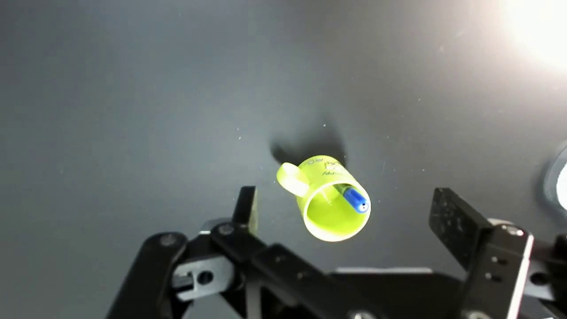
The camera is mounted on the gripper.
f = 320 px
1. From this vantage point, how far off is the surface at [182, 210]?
47.4 centimeters
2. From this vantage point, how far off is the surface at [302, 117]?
45.1 centimeters
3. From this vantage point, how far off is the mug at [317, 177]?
41.4 centimeters
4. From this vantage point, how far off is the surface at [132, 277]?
9.0 centimeters
